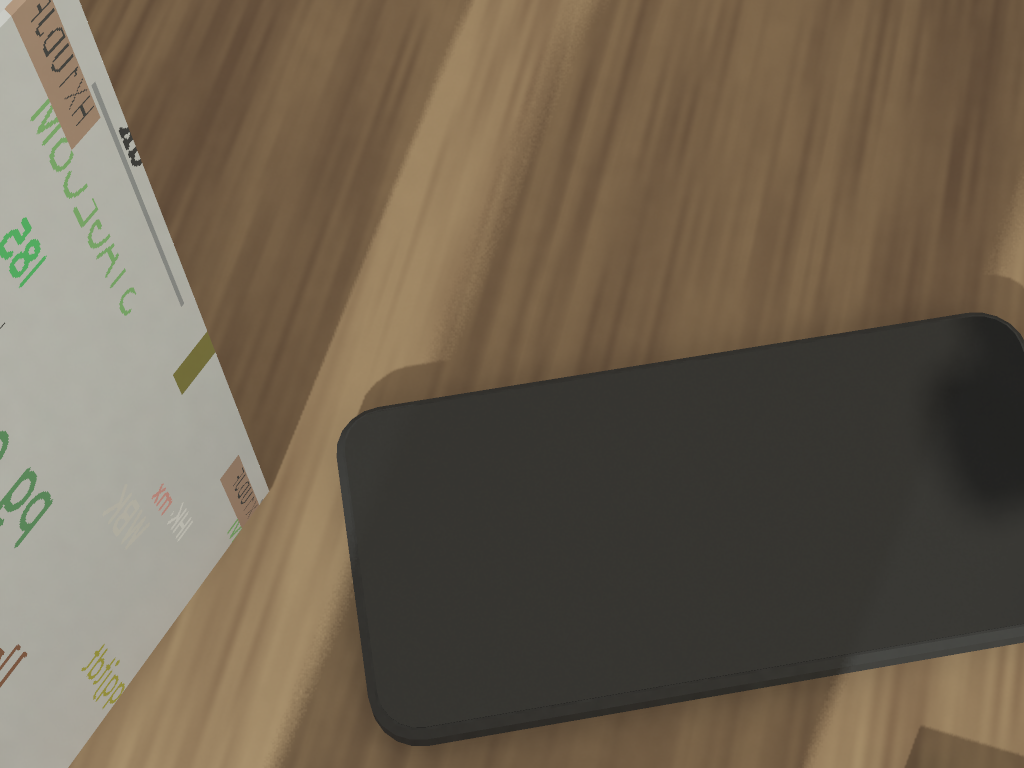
The spot at pixel (529, 244) closer than the spot at pixel (201, 380)? Answer in JSON.
=> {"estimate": false}
The phone at (687, 527) is how far from the spot at pixel (201, 380)? Measure in cm. Answer in JSON.
=> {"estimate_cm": 10.6}
camera to the phone at (687, 527) distance pls
Measure in cm. Answer in JSON.
=> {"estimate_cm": 32.4}
